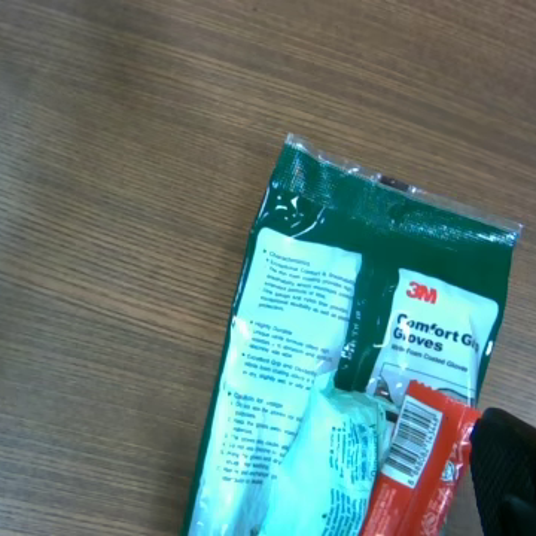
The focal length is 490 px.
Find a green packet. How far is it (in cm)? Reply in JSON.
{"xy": [369, 302], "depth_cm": 23.0}
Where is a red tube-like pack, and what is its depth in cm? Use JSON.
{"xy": [429, 456], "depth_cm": 18.8}
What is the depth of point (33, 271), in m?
0.222
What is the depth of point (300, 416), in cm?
21.9
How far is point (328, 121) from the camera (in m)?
0.253
